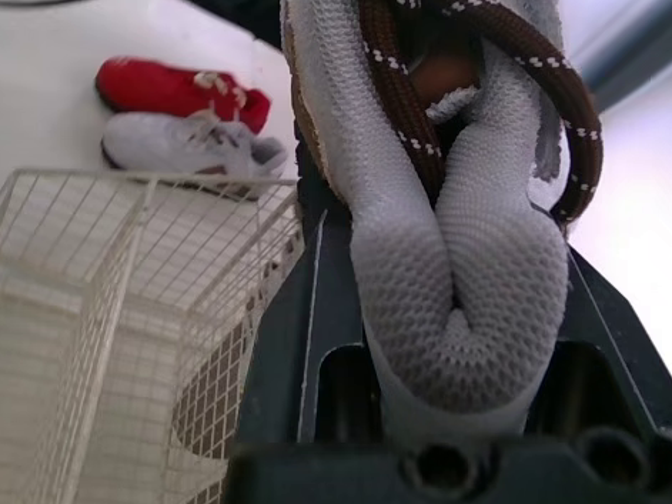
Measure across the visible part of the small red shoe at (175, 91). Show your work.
Physical span ≈ 16.4 cm
Opposite edges: (96, 79), (269, 107)
Span in pixels = √((269 - 96)² + (107 - 79)²) = 175 px
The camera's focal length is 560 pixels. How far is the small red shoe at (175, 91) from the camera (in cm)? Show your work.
Depth = focal length · physical span / span in pixels = 560 · 16.4 / 175 = 52.5 cm
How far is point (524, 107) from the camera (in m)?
0.07
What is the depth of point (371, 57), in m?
0.07
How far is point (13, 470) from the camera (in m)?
0.30
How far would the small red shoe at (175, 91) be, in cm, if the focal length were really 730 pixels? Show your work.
Depth = focal length · physical span / span in pixels = 730 · 16.4 / 175 = 68.4 cm
